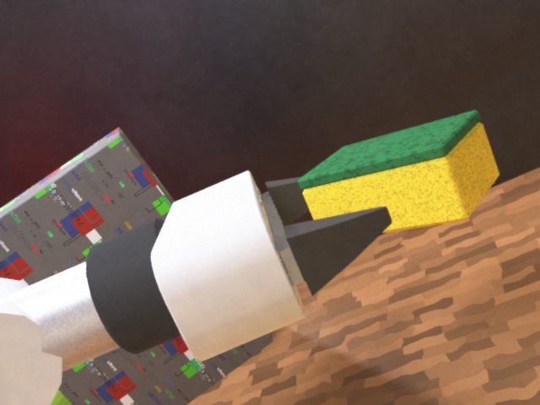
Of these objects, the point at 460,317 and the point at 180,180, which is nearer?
the point at 460,317

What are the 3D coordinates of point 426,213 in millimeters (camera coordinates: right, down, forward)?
(75, 5, 283)

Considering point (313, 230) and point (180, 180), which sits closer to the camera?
point (313, 230)

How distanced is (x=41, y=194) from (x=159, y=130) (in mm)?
364

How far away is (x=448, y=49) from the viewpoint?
66.7 centimetres

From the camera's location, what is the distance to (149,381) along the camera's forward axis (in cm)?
47.2

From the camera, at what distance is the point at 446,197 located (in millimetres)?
273

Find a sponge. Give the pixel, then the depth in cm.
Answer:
(407, 175), 28.0 cm

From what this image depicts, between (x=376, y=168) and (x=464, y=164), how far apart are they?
0.041 meters

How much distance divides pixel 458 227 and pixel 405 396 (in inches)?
6.69

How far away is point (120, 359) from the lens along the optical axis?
46.1 cm

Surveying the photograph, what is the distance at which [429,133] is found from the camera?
296 mm

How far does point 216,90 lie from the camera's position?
73.2 centimetres

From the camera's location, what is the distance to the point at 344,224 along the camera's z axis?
0.254 meters

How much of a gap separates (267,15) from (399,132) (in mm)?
397

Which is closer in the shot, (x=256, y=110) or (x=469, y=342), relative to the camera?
(x=469, y=342)

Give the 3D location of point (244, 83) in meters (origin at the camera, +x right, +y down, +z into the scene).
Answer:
(-0.032, -0.146, 0.722)

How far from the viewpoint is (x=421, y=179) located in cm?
27.7
